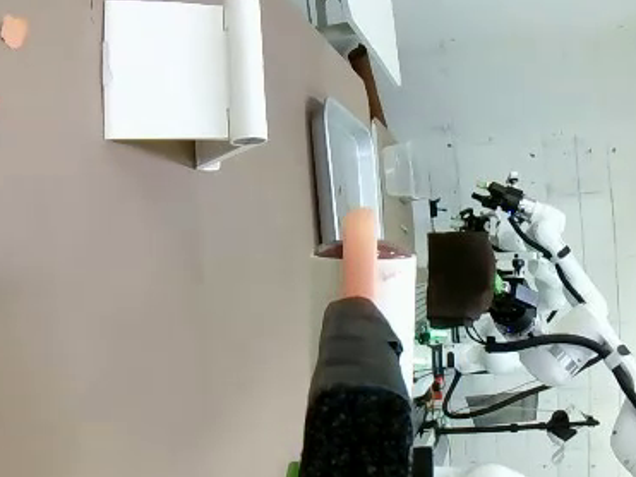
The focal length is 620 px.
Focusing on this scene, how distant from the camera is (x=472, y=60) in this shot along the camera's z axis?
13.109 ft

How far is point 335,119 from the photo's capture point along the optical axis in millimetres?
932

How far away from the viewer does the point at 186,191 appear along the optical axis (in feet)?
1.616

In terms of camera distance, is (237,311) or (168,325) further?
(237,311)

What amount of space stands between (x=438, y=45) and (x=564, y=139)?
105.8 centimetres

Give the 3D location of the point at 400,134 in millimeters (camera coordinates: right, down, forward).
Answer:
(562, -714, 4211)

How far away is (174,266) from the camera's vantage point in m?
0.465

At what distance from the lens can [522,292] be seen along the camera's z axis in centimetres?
108.4

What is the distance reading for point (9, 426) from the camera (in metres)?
0.285

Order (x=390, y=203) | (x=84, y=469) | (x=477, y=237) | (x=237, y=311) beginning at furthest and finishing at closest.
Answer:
(x=390, y=203) → (x=477, y=237) → (x=237, y=311) → (x=84, y=469)

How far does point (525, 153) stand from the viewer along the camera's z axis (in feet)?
12.809

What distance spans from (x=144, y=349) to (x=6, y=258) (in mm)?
142

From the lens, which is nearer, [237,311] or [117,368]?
[117,368]

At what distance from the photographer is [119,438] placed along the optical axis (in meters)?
0.374

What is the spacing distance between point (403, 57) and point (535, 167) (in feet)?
3.819

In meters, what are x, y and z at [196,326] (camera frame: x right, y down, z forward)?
(-0.098, 0.070, 0.491)

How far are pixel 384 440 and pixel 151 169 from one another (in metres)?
0.383

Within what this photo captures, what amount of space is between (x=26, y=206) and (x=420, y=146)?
3985 mm

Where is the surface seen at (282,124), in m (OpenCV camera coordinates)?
(-0.042, -0.134, 0.725)

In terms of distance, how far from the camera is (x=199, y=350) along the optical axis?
491mm

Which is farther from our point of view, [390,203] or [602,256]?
[602,256]

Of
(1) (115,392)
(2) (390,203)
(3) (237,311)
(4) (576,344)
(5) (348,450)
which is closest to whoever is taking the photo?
(5) (348,450)

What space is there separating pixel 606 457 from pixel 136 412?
3967mm
